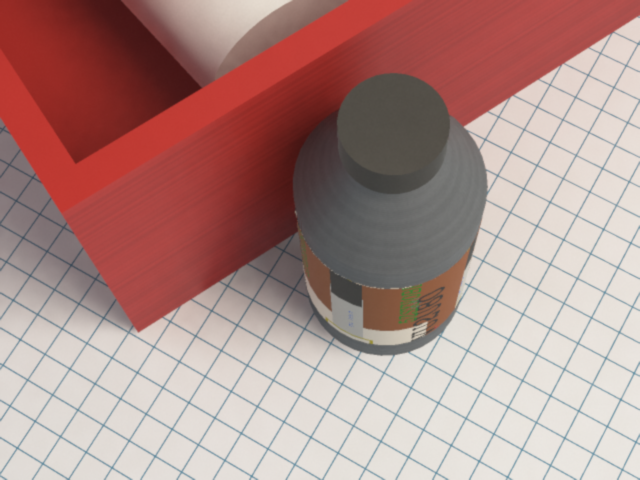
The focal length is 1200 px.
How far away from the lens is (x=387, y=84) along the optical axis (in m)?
0.322

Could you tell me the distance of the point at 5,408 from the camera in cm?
43.0

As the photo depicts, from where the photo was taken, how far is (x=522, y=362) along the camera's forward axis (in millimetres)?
430

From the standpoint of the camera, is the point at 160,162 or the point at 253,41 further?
the point at 253,41

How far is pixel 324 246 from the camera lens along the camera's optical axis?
34.8cm

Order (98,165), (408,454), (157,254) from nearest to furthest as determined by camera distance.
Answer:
(98,165) → (157,254) → (408,454)

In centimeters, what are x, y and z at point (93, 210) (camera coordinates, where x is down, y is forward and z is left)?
(-0.8, 33.6, 6.4)

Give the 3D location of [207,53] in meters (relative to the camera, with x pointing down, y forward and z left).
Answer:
(-0.063, 0.405, 0.038)

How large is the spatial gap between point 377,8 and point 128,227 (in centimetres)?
9.8

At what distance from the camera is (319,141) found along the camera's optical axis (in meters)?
0.349

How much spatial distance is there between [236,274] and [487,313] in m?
0.094

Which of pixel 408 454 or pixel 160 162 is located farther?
pixel 408 454

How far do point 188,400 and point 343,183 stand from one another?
0.433 ft

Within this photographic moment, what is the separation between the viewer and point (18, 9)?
1.587ft

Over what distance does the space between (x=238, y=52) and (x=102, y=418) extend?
0.455ft

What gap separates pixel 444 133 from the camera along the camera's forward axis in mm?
316

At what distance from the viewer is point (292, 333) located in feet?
1.432

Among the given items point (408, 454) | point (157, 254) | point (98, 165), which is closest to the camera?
point (98, 165)

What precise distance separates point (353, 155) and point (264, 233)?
0.121 metres

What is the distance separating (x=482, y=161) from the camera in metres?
0.356

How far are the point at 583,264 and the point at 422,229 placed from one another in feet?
0.413

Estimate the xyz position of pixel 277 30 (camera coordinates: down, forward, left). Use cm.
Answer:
(-7.1, 40.6, 1.4)

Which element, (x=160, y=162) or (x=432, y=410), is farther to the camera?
(x=432, y=410)
